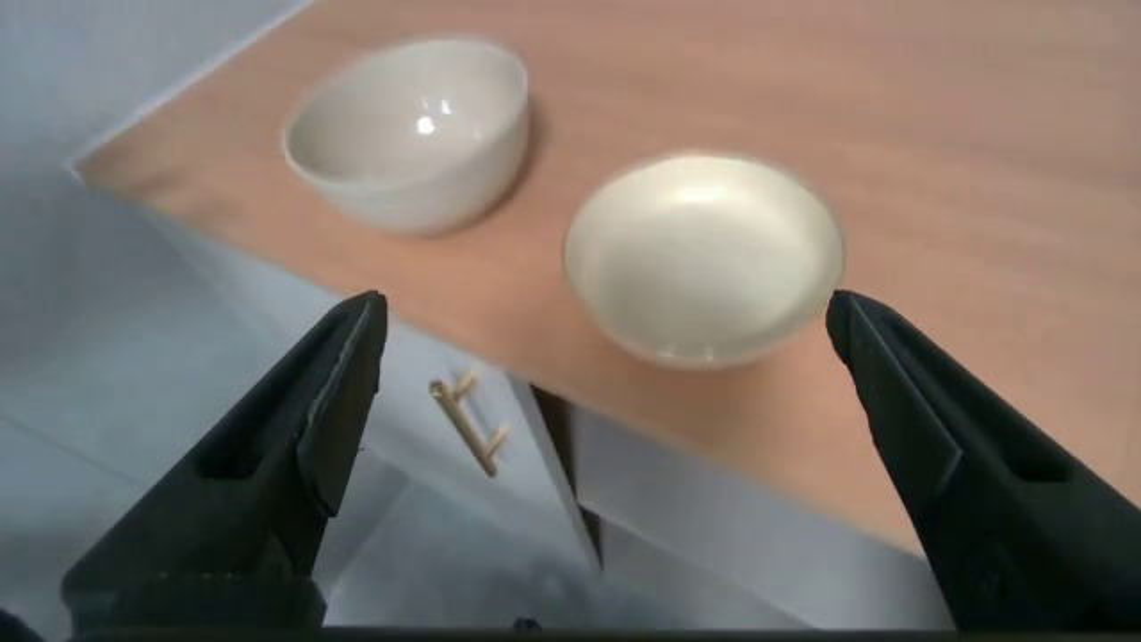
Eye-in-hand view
> Relative to where the bowl at pixel (405,134) is in the frame, is the gold handle up or down?
down
> Is the bowl at pixel (405,134) narrow enough to be grasped by fingers that can open only to 0.07m?
no
